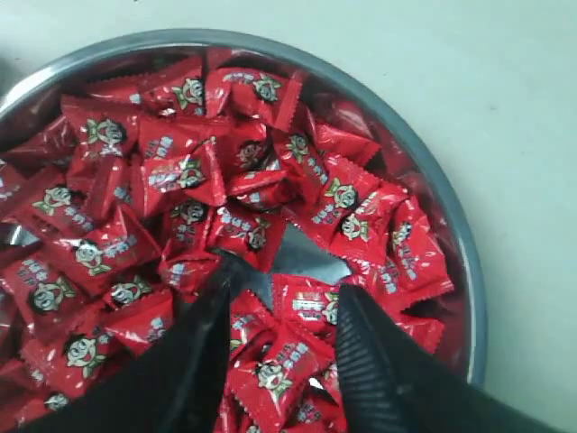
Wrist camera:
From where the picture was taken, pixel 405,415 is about 0.06 m away.
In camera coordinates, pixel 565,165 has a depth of 0.24 m.
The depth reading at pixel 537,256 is 0.23 m.
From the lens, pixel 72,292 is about 0.19 m away.
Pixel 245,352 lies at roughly 0.20 m from the camera.
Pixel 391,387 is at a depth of 0.07 m.
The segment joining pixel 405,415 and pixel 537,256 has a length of 0.20 m.
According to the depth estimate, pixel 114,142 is 0.19 m from the camera.
